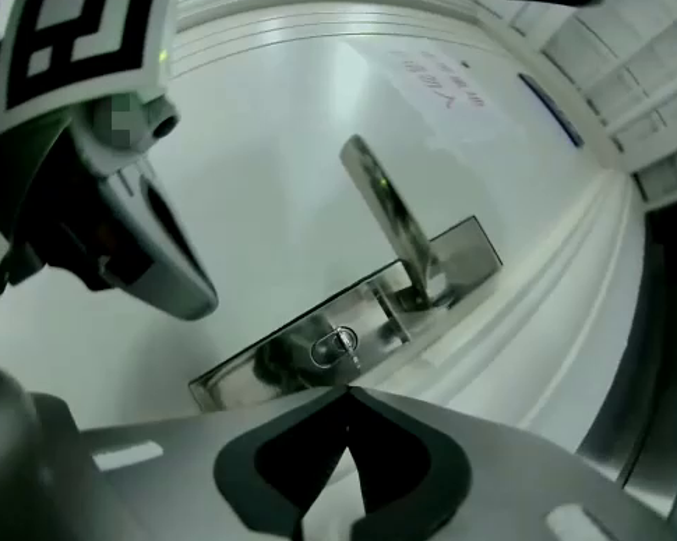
I'd like to know the distance between the surface at [483, 285] and the round lock cylinder at pixel [331, 343]. A rough figure will do. Reply in plain English.
From the surface at [483, 285] to the round lock cylinder at pixel [331, 343] it is 7 inches.
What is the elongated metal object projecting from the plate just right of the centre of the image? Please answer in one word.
Handle
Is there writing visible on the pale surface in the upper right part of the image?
Yes, there is.
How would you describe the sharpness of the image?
The image is somewhat soft and lacks fine detail.
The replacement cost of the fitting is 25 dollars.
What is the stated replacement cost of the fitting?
The stated replacement cost is 25 dollars.
Determine whether the round lock cylinder at pixel [331, 343] is located at a distance greater than 10 inches from the camera. Reply YES or NO.
NO.
Quick one: the surface at [493, 407] or the surface at [198, 158], which is farther out from the camera? Reply in plain English.
Out of the surface at [198, 158] and the surface at [493, 407], the one further from the camera is the surface at [198, 158].
